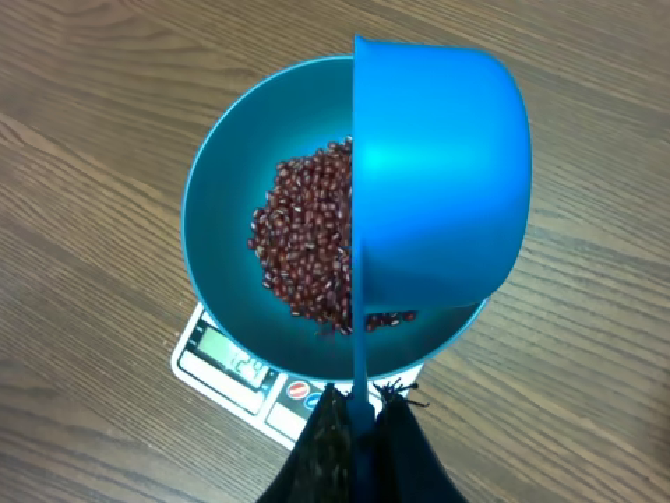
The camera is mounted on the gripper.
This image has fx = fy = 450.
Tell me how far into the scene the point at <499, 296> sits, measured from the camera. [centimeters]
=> 30.7
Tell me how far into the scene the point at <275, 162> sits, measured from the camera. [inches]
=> 11.6
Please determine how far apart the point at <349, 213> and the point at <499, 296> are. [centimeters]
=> 12.2
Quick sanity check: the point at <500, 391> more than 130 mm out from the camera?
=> yes
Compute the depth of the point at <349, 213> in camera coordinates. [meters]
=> 0.278
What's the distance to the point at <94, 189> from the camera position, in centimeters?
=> 37.2
